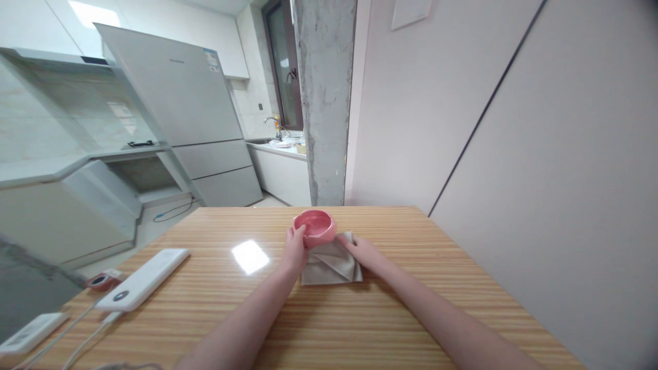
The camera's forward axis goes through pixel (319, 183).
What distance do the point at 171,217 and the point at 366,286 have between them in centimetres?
232.5

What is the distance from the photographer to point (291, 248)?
0.313 metres

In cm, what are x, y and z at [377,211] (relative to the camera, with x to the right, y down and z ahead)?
(21.4, 13.7, 58.3)

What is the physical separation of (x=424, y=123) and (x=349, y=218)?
49.4cm

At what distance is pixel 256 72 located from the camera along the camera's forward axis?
1.769 metres

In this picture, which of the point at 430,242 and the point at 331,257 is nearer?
the point at 331,257

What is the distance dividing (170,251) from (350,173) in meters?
0.725

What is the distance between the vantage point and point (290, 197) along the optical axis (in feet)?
5.126

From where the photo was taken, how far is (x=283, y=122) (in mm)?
2016

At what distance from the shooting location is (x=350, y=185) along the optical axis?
0.820 meters

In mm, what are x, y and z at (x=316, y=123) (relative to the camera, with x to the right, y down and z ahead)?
(-9, -350, 704)

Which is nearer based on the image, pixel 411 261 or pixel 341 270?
pixel 341 270

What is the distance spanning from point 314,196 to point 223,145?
1.010 meters

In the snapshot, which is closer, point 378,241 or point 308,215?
point 308,215

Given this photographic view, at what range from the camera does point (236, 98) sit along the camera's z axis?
84.13 inches

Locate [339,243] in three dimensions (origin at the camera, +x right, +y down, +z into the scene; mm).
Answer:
(49, 189, 373)

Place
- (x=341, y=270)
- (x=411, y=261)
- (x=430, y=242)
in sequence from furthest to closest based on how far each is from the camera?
(x=430, y=242)
(x=411, y=261)
(x=341, y=270)

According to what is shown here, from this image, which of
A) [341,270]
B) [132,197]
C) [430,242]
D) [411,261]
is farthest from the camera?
[132,197]

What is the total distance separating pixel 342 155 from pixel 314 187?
1.218 feet

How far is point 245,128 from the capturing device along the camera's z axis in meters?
2.299

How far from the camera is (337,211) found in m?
0.575

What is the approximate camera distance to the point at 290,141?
135.3 centimetres

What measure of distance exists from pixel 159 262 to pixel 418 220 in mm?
733
